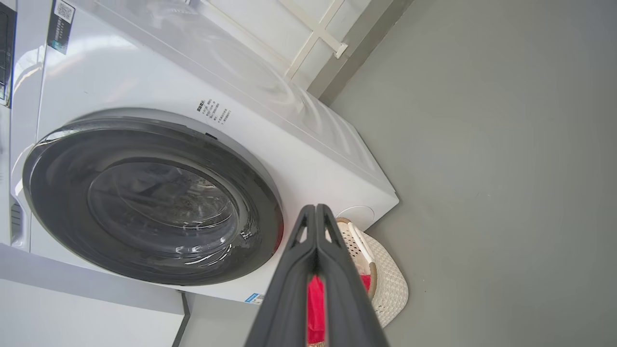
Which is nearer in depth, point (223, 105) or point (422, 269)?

point (223, 105)

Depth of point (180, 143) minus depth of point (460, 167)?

-15.7 centimeters

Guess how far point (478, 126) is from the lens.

53.1 centimeters

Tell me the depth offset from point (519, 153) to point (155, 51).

-10.3 centimeters

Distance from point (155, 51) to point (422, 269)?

63.1 centimeters

